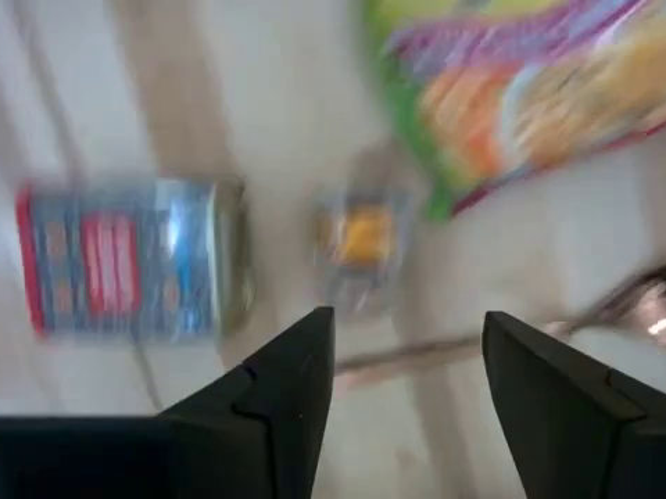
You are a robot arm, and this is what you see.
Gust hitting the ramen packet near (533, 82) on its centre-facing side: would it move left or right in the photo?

Right

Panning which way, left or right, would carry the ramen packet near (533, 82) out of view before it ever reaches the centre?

Left

